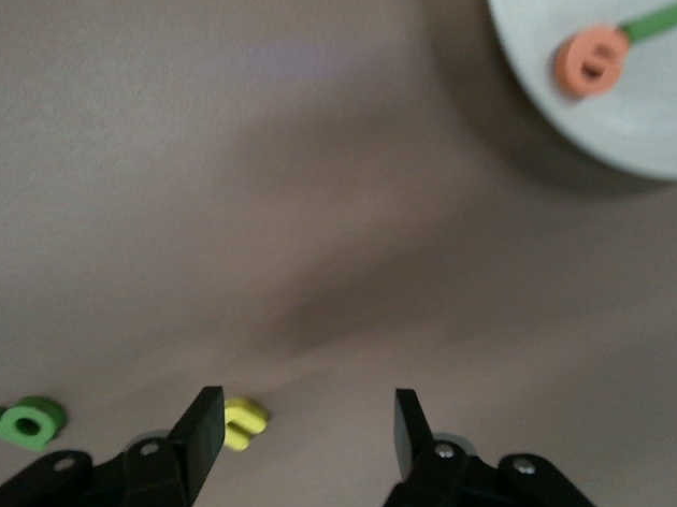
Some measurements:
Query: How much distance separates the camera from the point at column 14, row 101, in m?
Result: 0.163 m
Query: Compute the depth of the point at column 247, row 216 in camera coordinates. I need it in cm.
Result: 18.4 cm
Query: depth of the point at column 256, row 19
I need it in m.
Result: 0.160 m
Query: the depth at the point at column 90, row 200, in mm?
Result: 177 mm
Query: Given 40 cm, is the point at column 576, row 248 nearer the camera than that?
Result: Yes
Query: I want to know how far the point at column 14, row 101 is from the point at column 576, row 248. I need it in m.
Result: 0.253 m
